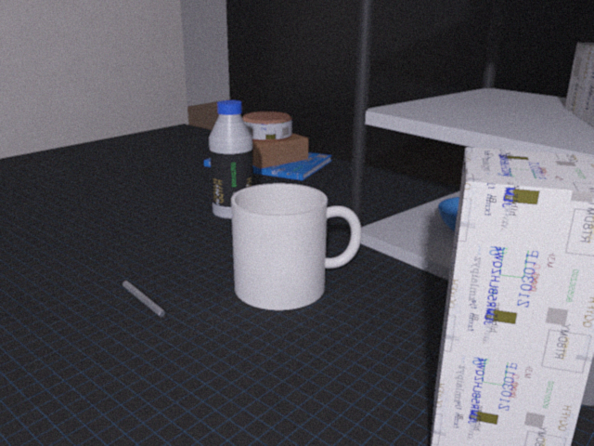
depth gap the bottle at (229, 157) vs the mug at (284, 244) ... 204 millimeters
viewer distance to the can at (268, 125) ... 892 millimeters
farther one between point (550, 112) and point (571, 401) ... point (550, 112)
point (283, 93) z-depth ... 1246 millimeters
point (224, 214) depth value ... 717 millimeters
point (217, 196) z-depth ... 713 millimeters
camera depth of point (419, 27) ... 987 millimeters
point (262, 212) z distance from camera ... 558 millimeters
